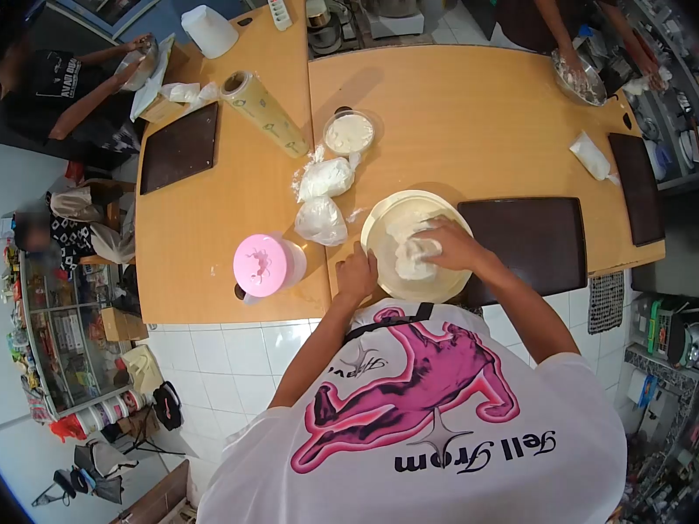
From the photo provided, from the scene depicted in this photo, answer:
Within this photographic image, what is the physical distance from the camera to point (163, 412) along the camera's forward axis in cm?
150.4

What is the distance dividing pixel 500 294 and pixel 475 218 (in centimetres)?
67.9

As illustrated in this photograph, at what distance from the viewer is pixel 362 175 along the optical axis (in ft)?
2.004

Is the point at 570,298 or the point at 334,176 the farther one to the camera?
the point at 570,298

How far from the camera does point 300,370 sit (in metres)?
0.396

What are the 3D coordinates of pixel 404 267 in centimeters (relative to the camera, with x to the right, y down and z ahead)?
(11.1, 1.0, 53.8)

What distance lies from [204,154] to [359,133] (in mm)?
478

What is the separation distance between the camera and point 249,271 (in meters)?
0.486

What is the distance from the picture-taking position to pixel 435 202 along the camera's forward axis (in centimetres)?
52.8

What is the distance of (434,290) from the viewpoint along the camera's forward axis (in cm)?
55.1

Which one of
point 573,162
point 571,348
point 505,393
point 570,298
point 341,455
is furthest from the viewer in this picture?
point 570,298

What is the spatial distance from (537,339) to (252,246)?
520mm

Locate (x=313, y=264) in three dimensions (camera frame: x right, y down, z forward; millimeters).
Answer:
(-84, 6, 637)

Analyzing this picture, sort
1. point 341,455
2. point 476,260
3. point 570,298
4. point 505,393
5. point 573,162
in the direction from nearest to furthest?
point 341,455, point 505,393, point 476,260, point 573,162, point 570,298

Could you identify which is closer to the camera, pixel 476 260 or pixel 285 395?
pixel 285 395

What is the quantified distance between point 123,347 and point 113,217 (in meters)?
1.083

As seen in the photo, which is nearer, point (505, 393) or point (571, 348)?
point (505, 393)

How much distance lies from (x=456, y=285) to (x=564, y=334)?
0.250 metres

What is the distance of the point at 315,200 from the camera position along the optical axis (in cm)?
55.8

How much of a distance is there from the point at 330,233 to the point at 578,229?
2.111ft

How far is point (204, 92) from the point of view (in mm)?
629

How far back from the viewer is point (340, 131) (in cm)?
58.8

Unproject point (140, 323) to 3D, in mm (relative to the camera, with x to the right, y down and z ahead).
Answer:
(-1589, 459, 1533)
